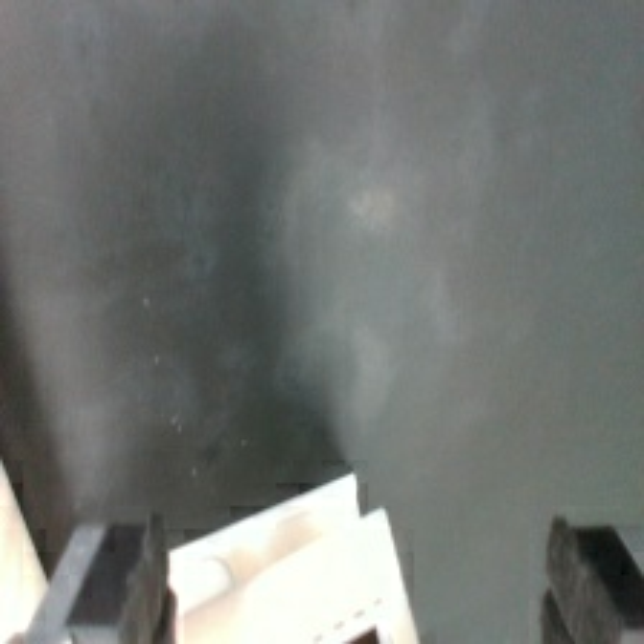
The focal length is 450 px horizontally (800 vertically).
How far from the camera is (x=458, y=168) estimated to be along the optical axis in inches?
5.83

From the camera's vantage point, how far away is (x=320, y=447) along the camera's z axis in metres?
0.174

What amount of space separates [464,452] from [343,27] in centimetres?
12.0

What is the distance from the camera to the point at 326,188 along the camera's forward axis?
0.138 m

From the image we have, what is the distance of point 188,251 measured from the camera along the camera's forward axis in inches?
5.26

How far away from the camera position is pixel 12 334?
128mm

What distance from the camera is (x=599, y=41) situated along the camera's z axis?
14.6 centimetres

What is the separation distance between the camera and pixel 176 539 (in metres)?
0.170

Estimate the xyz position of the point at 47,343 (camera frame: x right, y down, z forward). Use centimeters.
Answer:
(-8.1, 0.4, 13.2)

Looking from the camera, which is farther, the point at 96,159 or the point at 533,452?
the point at 533,452

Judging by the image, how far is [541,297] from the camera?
0.582 ft

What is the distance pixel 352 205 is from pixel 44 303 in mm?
90

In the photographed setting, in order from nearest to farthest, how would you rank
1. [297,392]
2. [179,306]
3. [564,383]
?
[179,306]
[297,392]
[564,383]

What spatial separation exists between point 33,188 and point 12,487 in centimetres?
6.1

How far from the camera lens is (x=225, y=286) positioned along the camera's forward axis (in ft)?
0.461

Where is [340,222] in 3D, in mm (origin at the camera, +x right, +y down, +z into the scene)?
(4, -17, 144)

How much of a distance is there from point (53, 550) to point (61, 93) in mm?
94

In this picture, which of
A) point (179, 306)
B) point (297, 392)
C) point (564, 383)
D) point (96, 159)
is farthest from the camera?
point (564, 383)

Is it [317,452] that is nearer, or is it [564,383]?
[317,452]

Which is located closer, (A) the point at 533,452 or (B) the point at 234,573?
(B) the point at 234,573

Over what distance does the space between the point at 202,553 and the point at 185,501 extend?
0.051 ft

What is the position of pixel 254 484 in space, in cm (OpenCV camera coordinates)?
(-2.7, 3.6, 17.1)
